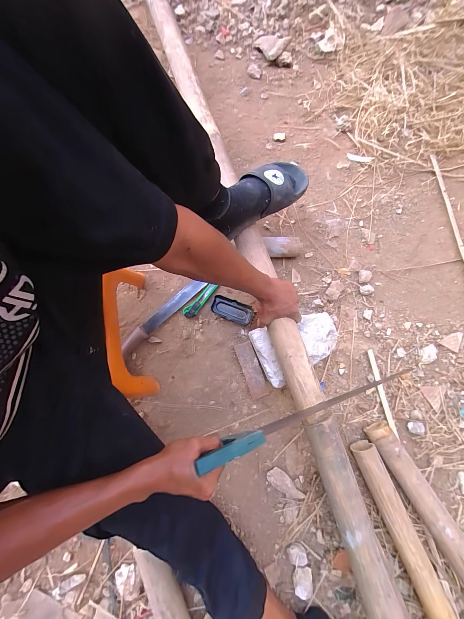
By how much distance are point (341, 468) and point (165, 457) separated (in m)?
0.33

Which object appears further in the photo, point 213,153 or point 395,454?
point 395,454

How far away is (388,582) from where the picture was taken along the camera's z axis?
43.1 centimetres

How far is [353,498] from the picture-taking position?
454mm

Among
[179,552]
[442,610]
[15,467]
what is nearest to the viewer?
[15,467]

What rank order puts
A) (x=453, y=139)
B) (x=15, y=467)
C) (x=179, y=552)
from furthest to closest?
(x=453, y=139) → (x=179, y=552) → (x=15, y=467)

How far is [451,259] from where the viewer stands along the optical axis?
692mm

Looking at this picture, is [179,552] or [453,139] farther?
[453,139]

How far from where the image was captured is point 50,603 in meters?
0.56

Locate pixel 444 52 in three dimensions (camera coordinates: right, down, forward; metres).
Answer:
(0.644, -0.780, 0.757)

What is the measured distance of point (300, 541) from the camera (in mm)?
582

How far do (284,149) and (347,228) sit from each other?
315 millimetres

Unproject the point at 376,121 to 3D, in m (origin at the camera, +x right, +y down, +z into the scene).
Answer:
(0.431, -0.559, 0.741)

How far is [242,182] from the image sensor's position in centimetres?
50.6

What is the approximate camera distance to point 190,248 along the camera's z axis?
0.954 ft

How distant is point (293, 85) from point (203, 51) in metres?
0.36

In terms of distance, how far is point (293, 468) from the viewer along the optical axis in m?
0.60

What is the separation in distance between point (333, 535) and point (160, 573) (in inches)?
15.44

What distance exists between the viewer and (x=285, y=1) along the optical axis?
0.80 metres

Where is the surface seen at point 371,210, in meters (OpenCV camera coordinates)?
(0.400, -0.285, 0.716)

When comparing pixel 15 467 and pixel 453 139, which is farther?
pixel 453 139

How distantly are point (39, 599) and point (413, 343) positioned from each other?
1070mm

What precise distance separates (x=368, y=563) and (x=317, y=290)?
0.55 meters
